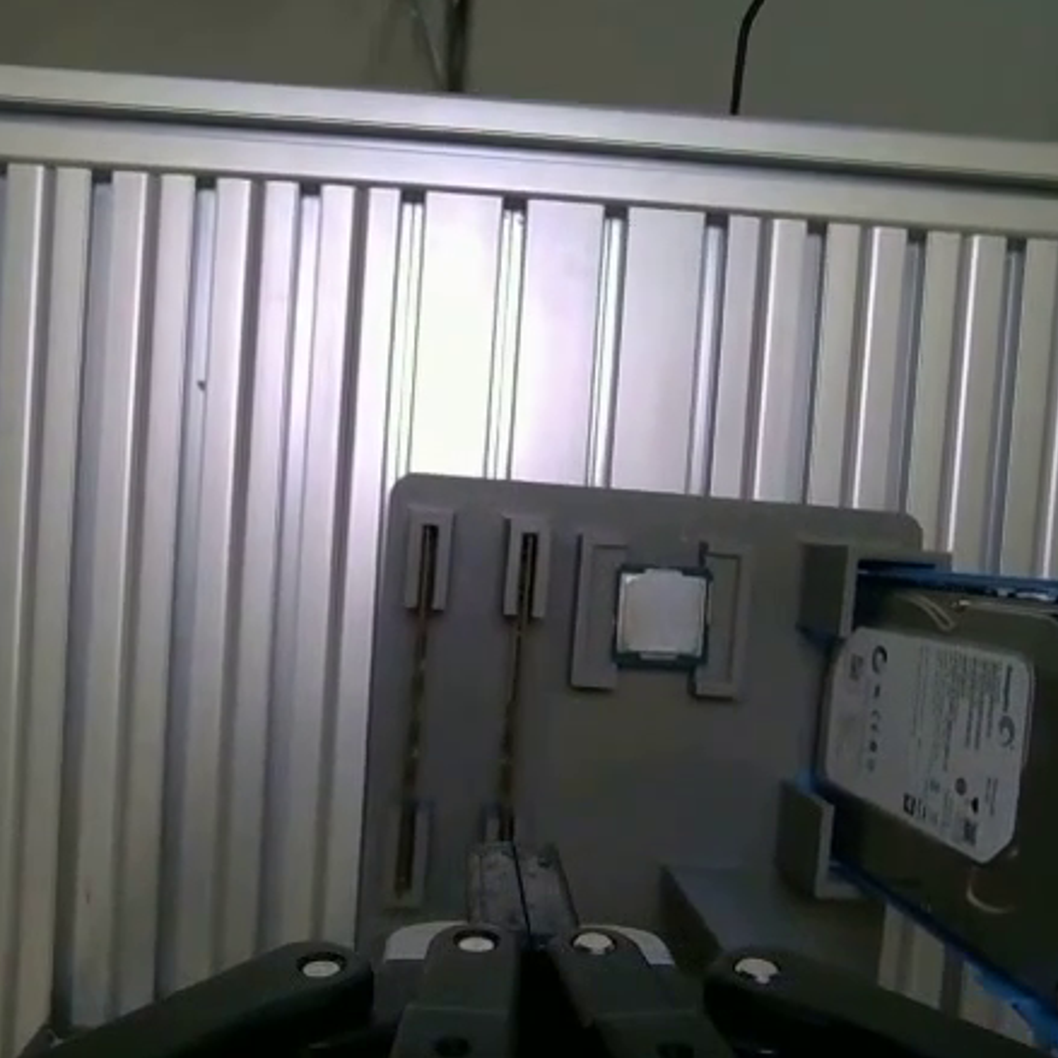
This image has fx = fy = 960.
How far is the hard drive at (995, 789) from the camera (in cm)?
26.6
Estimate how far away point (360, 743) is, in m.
0.370
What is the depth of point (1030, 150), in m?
0.365
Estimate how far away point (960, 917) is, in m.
0.270
